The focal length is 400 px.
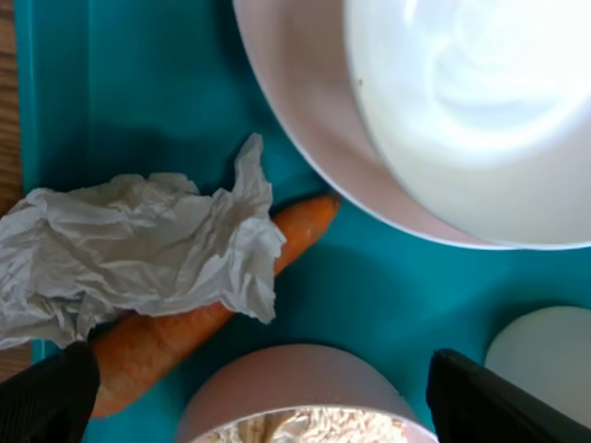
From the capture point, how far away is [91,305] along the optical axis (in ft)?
0.42

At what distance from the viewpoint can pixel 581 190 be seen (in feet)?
0.41

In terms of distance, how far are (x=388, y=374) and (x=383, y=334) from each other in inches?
0.88

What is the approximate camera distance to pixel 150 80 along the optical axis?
5.08 inches

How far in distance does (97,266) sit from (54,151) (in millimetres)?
42

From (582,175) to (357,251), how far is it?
0.248 feet

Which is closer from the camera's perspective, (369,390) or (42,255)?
(42,255)

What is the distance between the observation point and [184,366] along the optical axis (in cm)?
17.0

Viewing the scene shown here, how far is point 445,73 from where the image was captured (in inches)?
5.26

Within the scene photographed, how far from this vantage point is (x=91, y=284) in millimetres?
115

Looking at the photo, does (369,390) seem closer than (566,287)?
Yes

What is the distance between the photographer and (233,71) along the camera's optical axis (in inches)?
5.17

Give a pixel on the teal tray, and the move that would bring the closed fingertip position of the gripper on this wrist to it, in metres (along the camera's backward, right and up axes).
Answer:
(116, 100), offset (-0.035, -0.052, 0.075)

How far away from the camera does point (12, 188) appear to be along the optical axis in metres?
0.14

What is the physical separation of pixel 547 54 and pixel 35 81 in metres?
0.16

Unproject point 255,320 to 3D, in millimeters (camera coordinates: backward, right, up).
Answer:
(-166, -17, -41)

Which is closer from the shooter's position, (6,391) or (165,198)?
(6,391)

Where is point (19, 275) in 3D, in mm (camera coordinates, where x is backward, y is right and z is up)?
(-121, -89, -17)
